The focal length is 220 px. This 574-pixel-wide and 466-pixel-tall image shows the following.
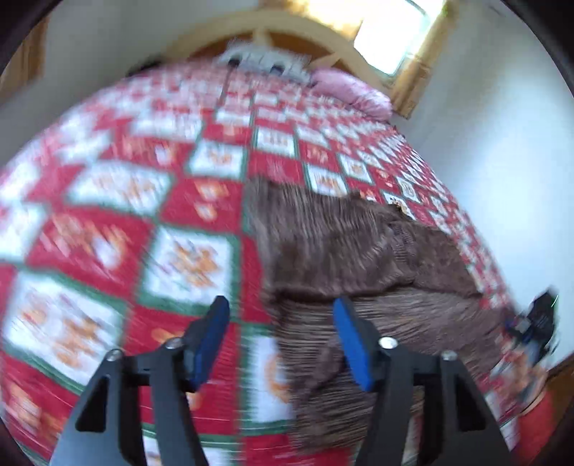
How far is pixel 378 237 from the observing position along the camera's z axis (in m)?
0.296

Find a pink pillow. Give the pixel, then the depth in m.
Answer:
(352, 89), 1.089 m

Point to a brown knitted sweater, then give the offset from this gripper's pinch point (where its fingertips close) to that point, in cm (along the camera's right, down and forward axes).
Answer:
(358, 251), offset (9.9, -2.7, 13.7)

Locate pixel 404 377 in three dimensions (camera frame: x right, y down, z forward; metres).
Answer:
(0.040, 0.043, 0.053)

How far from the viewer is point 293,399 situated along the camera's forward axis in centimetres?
13.8

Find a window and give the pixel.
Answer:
[390,32]

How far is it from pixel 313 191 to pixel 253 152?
127 mm

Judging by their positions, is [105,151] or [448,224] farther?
[448,224]

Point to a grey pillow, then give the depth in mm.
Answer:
[261, 59], 985 mm

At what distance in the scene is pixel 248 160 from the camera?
1.042ft

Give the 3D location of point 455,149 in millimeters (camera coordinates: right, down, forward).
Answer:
(1631, -893, 1427)

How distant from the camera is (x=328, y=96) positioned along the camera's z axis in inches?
41.76

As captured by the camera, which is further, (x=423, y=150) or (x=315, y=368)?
(x=423, y=150)

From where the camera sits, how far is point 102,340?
0.370ft

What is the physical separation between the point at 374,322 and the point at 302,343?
9.1 centimetres

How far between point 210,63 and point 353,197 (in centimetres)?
121.4

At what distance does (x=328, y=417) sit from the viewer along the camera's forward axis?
13.0 cm

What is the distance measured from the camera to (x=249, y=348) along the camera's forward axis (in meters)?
0.157

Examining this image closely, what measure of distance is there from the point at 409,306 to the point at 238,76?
3.366ft

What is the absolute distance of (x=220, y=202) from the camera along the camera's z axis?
246mm

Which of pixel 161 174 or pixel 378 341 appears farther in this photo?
pixel 161 174
